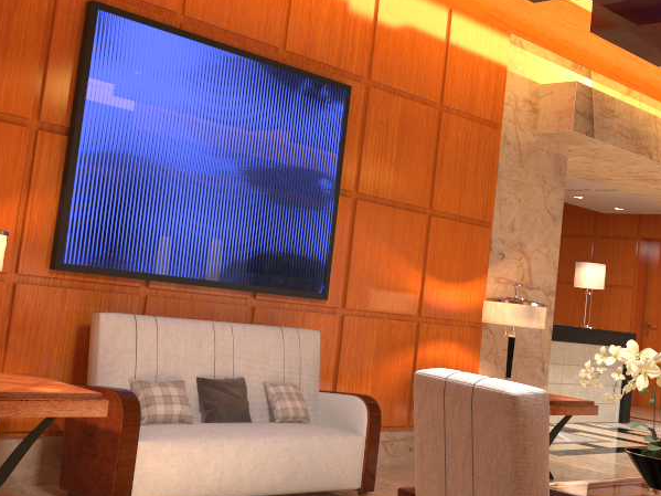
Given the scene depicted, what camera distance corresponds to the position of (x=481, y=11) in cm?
768

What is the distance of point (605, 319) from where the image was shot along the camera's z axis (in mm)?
15908

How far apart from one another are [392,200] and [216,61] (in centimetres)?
182

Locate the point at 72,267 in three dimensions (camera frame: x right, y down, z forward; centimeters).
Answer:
(-136, 10, 519)

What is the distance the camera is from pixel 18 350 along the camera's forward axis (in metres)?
5.06

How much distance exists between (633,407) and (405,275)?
9692 millimetres

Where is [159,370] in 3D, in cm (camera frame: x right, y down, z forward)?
(-92, 66, 530)

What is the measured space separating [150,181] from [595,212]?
12047mm

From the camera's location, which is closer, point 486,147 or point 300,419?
point 300,419

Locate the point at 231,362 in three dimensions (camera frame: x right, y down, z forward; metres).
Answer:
(-0.57, 0.66, 5.65)

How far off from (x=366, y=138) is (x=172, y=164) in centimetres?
168

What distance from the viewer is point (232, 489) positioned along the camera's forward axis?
5.13 metres

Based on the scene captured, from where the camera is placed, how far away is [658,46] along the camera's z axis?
23.8ft

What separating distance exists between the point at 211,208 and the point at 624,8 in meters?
3.25

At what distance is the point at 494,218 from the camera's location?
792 cm

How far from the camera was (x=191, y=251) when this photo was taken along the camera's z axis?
573 cm

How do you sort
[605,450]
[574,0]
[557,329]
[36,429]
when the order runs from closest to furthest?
1. [36,429]
2. [574,0]
3. [605,450]
4. [557,329]

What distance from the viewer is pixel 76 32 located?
5203 millimetres

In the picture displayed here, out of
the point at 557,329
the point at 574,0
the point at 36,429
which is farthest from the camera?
the point at 557,329

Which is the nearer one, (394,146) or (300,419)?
(300,419)

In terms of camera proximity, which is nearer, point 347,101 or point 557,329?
point 347,101

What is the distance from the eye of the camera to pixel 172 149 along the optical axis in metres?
5.60

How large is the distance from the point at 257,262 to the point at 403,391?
1.74m
